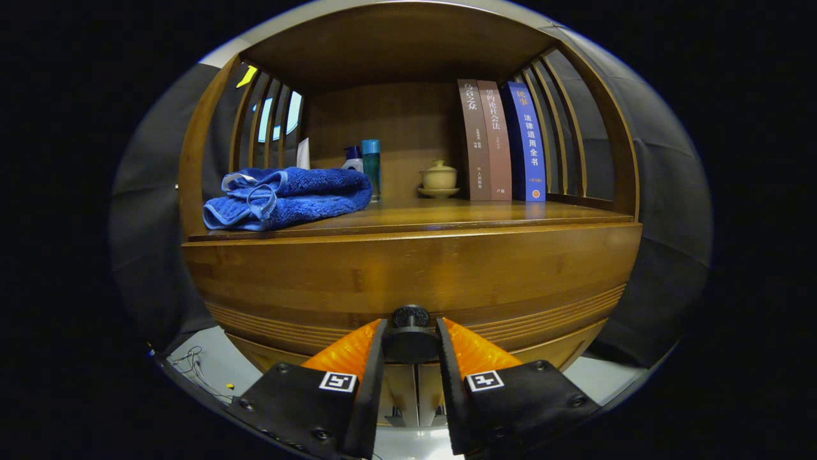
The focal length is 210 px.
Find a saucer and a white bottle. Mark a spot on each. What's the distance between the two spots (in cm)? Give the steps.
Saucer: at (438, 193), depth ≈ 38.5 cm
White bottle: at (353, 159), depth ≈ 39.7 cm
Difference in the image plane ≈ 19.7 cm
Depth difference = 39.7 - 38.5 = 1.2 cm
Distance = √(difference in the image plane² + depth difference²) = √(19.7² + 1.2²) = 19.7 cm
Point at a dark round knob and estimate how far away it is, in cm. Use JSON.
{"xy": [410, 333], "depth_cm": 10.9}
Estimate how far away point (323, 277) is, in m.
0.141
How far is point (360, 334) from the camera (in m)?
0.114
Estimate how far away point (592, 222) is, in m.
0.144
